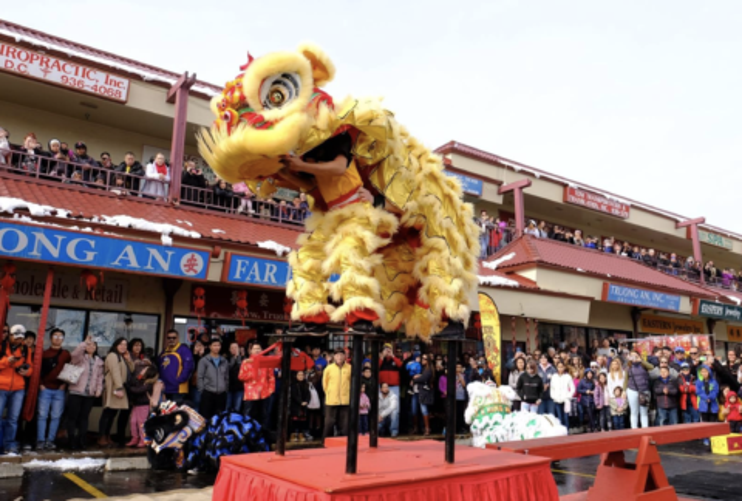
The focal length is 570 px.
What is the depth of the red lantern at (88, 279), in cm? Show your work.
Endpoints: (89, 270), (89, 292)
Actual size ≈ 30.4 cm
Apparent size = 292 - 270 = 22 px
Depth = focal length · actual size / apparent size = 570 · 30.4 / 22 = 787.6 cm
